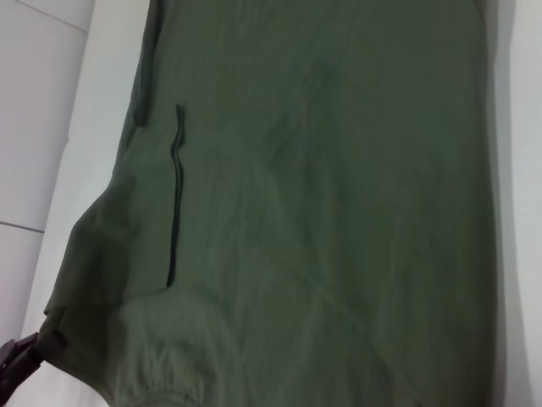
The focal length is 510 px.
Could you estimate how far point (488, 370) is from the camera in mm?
215

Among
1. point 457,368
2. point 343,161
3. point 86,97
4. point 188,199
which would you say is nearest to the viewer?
point 457,368

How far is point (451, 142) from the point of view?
0.242m

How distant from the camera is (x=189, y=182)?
448 mm

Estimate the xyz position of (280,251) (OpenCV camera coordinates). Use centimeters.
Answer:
(0.3, 2.8, 32.0)

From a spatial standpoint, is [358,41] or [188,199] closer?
[358,41]

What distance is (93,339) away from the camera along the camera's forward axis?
0.498 metres

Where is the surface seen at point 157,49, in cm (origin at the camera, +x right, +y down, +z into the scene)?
(-14.0, -18.4, 60.8)

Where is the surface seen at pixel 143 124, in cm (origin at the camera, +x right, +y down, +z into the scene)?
(-14.7, -9.1, 57.3)

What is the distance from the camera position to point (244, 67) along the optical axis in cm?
42.2

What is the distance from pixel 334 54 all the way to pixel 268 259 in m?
0.136

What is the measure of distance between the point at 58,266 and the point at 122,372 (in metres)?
0.339

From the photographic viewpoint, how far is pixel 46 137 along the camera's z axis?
0.914 meters

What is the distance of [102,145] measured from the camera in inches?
27.97

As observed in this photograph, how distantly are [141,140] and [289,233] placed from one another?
0.296m

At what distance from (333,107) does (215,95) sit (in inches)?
6.64

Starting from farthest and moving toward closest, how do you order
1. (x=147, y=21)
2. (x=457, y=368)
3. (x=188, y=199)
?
(x=147, y=21), (x=188, y=199), (x=457, y=368)

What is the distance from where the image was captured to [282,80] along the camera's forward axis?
1.209 feet

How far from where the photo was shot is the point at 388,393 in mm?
234

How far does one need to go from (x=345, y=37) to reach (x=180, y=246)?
0.218 meters

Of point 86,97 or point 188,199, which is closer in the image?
point 188,199

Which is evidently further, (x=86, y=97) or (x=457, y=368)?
(x=86, y=97)

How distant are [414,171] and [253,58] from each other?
20.7 centimetres
